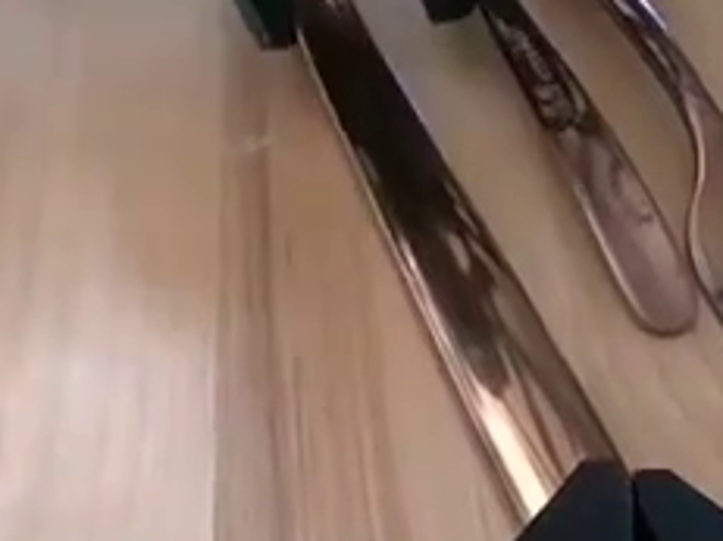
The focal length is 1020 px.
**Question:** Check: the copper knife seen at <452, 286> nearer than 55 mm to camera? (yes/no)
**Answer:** no

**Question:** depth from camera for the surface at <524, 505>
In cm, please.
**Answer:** approx. 11.7 cm

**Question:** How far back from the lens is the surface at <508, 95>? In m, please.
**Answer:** approx. 0.162 m

